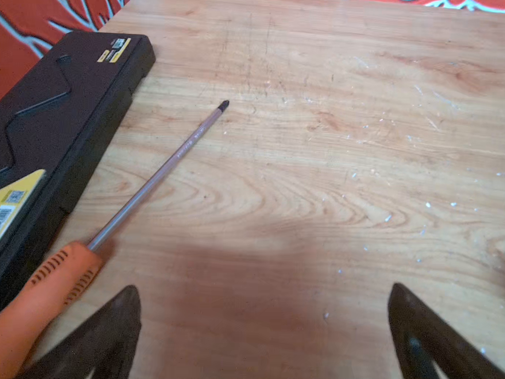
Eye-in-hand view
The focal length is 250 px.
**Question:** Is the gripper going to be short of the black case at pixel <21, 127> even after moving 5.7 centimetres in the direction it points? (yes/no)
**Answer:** yes

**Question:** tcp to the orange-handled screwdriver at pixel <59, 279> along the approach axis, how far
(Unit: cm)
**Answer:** 2.5 centimetres

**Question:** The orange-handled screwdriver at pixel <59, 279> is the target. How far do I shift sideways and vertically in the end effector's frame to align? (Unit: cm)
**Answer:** left 10.6 centimetres; down 2.3 centimetres

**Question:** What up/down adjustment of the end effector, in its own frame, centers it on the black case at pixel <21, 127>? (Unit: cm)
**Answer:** up 2.3 centimetres

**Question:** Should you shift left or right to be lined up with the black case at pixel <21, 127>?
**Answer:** left

